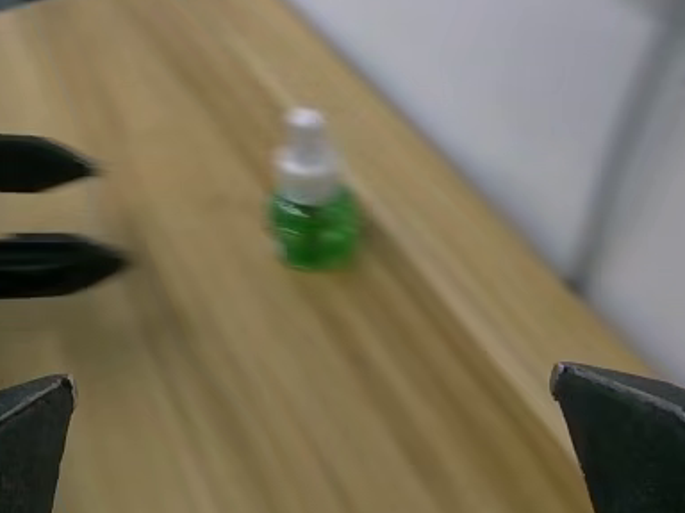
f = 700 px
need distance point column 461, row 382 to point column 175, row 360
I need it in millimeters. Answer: about 126 mm
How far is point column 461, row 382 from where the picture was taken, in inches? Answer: about 11.8 in
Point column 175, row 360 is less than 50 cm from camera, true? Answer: yes
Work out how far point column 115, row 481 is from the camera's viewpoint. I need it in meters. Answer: about 0.264 m
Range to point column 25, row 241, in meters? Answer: about 0.271 m
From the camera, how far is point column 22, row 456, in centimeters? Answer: about 7.6 cm
